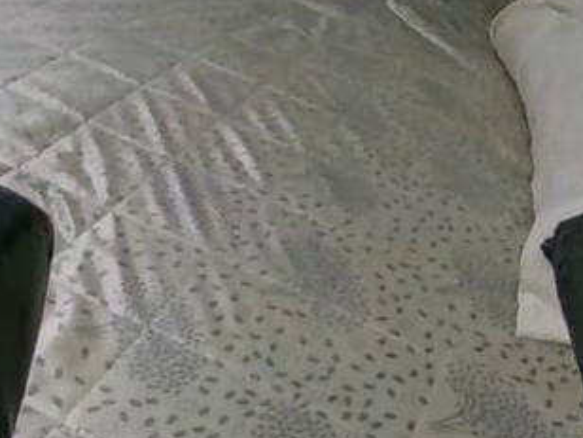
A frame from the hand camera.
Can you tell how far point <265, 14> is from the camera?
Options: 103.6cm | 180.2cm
103.6cm
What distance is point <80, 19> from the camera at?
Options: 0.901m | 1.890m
0.901m
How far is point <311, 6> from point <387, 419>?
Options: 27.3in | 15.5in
27.3in
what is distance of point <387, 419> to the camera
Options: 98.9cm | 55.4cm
55.4cm
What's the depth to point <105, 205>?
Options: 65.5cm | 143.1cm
65.5cm
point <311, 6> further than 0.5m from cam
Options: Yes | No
Yes
